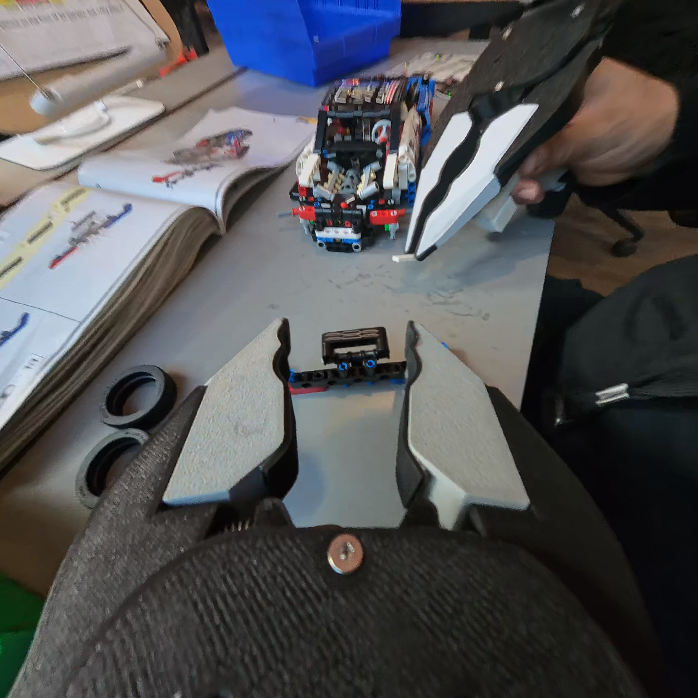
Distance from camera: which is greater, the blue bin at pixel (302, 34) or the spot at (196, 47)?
The spot at (196, 47) is deeper.
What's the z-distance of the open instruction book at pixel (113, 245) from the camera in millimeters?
Its depth is about 232 mm.
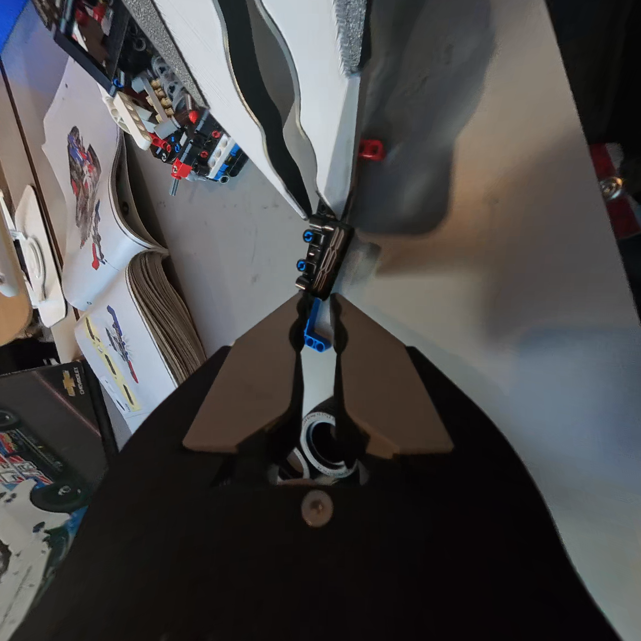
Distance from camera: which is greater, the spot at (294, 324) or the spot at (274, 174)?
The spot at (274, 174) is deeper.
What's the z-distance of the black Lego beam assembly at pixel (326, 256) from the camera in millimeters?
Its depth is about 134 mm.
